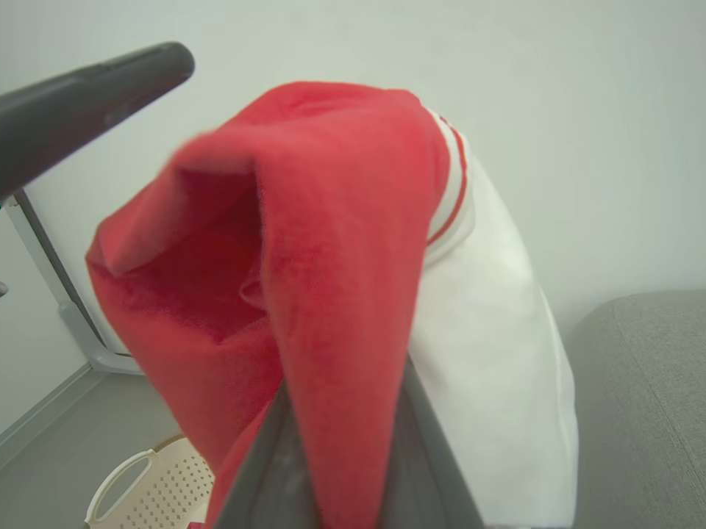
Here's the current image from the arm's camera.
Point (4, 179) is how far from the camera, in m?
Approx. 0.086 meters
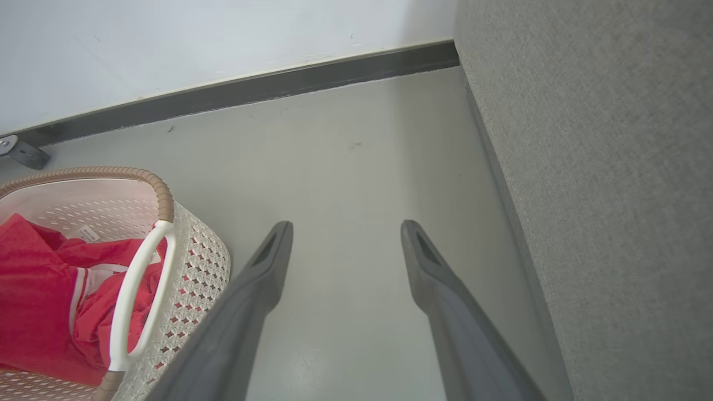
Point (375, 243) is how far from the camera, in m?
Approx. 0.349 meters
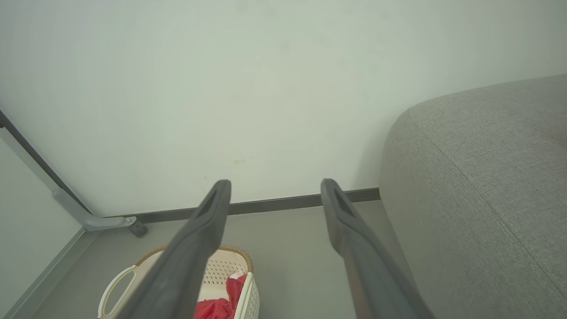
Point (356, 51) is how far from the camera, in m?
Approx. 0.479 meters
